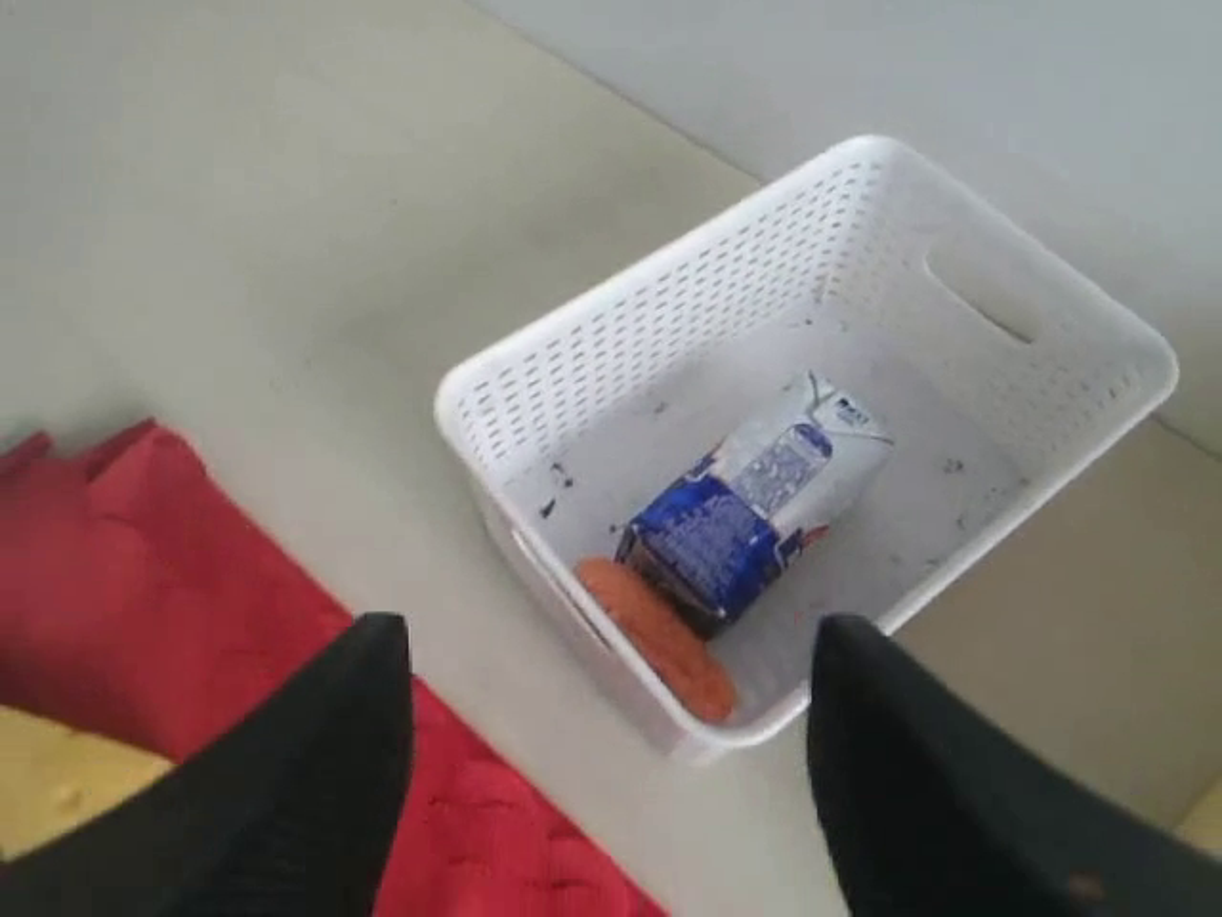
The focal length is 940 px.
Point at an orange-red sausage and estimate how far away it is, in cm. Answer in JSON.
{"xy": [655, 640], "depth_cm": 32.0}
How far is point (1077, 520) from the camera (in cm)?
38.2
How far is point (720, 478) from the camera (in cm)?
32.6
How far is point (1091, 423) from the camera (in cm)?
33.6
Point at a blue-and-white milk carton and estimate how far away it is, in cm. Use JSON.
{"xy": [743, 518], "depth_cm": 31.8}
